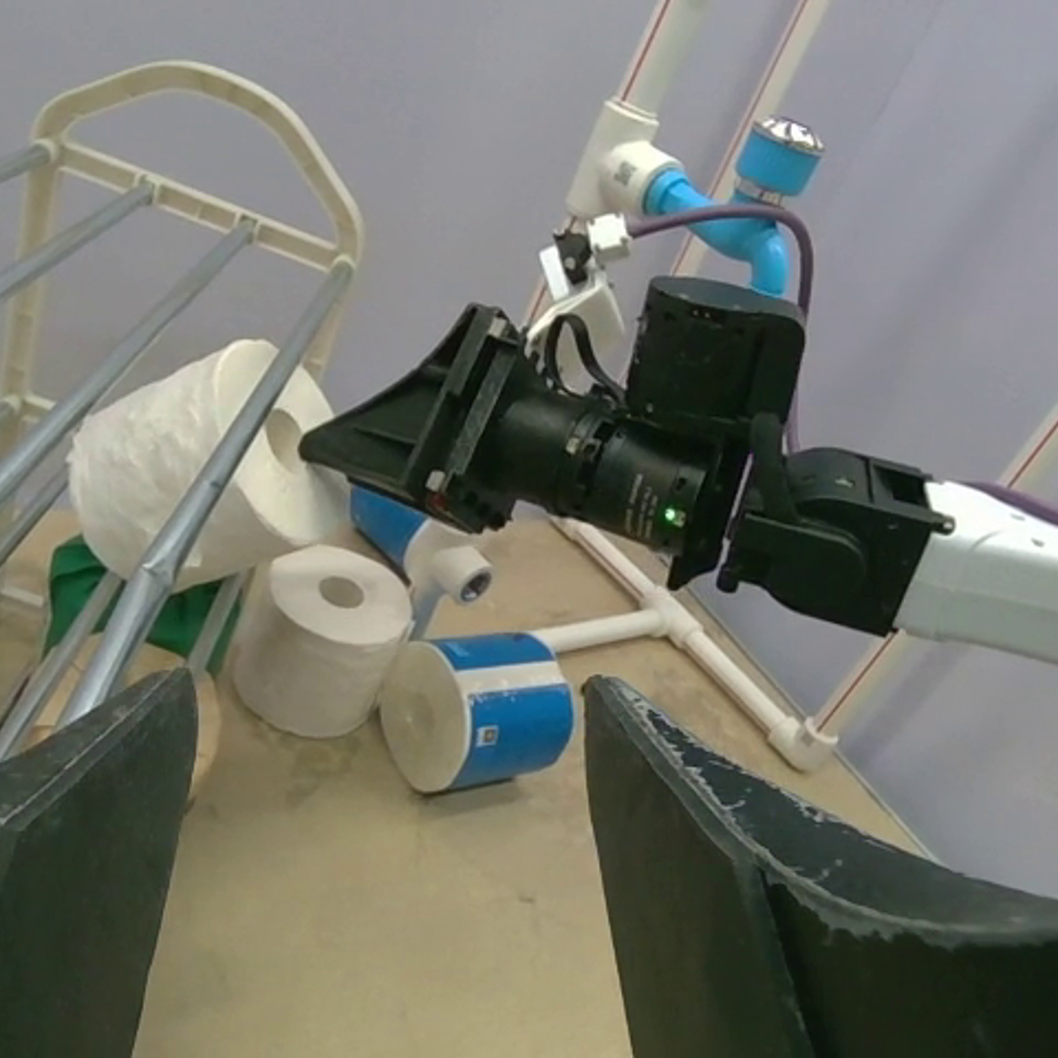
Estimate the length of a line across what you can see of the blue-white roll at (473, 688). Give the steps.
Actual size ≈ 10.5 cm
Edges: (465, 637), (489, 781)
Size in the image = √((489 - 465)² + (781 - 637)²) = 146 px
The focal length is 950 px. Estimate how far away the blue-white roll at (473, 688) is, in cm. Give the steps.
Distance = focal length × actual size / size in the image = 950 × 10.5 / 146 = 68.3 cm
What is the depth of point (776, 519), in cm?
39.2
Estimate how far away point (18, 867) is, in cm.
8.4
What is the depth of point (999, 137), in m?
0.87
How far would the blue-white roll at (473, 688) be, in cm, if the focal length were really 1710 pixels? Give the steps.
Distance = focal length × actual size / size in the image = 1710 × 10.5 / 146 = 123.0 cm
